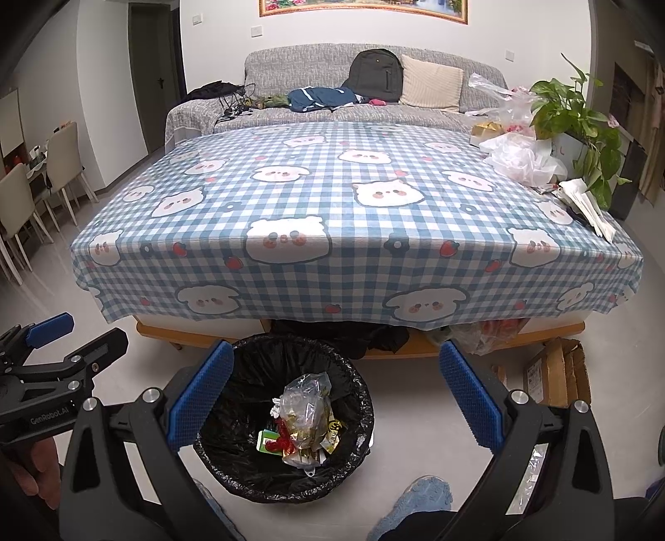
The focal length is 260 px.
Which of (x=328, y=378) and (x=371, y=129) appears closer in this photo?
(x=328, y=378)

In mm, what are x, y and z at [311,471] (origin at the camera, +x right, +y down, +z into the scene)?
(-55, 407, 401)

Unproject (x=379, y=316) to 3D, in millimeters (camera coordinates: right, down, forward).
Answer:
(62, 70, 387)

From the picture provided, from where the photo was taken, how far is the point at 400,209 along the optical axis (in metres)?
0.323

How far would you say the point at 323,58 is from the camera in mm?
1296

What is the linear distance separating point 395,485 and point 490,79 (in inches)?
91.27

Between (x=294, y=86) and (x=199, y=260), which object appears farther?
(x=294, y=86)

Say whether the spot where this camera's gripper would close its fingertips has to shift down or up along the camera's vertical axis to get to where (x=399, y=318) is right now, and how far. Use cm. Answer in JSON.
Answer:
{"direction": "down", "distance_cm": 3.8}

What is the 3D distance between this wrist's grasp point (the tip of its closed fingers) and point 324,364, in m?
0.320

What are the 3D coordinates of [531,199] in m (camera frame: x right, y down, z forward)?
(0.370, -0.136, 0.376)

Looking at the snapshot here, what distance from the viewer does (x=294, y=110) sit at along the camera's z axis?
1.116 meters

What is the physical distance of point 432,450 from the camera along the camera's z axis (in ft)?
1.551

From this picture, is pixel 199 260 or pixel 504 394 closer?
pixel 504 394

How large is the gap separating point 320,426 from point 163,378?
0.526 m

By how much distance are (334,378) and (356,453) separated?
14.9 cm

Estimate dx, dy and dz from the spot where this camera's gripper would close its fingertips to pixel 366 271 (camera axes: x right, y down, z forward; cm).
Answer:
(3.3, -3.5, 18.8)

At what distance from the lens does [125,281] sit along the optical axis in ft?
1.133

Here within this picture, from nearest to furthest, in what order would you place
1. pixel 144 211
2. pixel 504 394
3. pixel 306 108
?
pixel 504 394 < pixel 144 211 < pixel 306 108

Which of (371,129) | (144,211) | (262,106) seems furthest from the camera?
(262,106)

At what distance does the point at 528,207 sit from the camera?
35.4cm

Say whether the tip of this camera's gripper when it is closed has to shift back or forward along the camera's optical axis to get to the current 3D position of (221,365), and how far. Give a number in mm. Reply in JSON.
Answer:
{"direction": "back", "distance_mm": 35}

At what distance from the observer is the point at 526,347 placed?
2.086 feet

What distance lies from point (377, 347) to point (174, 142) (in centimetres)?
141.2

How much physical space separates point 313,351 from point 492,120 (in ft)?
2.473

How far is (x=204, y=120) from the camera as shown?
102.7 centimetres

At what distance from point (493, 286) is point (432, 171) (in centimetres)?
23.1

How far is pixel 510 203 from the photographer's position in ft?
1.163
